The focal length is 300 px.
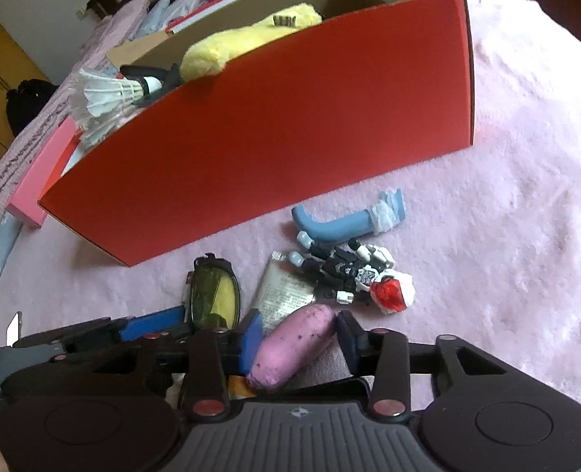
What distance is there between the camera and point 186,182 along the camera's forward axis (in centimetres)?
20.4

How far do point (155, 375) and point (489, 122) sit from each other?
266 mm

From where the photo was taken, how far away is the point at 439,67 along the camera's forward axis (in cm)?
14.4

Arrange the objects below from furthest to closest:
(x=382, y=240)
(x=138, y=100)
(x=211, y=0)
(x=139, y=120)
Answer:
(x=211, y=0) > (x=138, y=100) > (x=382, y=240) > (x=139, y=120)

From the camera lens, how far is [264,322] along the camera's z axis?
0.619 ft

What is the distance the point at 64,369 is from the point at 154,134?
142 mm

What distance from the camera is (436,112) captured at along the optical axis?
0.171 meters

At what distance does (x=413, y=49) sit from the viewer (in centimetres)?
13.6

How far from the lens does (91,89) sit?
18.7 centimetres

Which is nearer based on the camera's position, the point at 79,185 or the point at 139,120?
the point at 139,120

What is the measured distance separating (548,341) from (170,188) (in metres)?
0.255

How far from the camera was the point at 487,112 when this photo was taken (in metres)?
0.202

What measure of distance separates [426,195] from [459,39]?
105 millimetres

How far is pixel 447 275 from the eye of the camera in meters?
0.159

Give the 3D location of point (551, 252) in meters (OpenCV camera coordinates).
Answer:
(0.153, 0.009, 0.132)

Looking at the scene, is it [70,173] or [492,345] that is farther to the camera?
[70,173]

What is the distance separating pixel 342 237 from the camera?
0.612 ft

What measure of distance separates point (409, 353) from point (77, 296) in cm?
36.4

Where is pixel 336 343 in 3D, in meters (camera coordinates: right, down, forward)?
(0.026, 0.061, 0.166)

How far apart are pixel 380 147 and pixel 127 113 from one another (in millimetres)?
204

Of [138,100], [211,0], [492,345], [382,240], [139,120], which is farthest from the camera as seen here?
[211,0]

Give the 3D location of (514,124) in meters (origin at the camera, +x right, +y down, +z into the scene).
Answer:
(0.177, -0.090, 0.185)
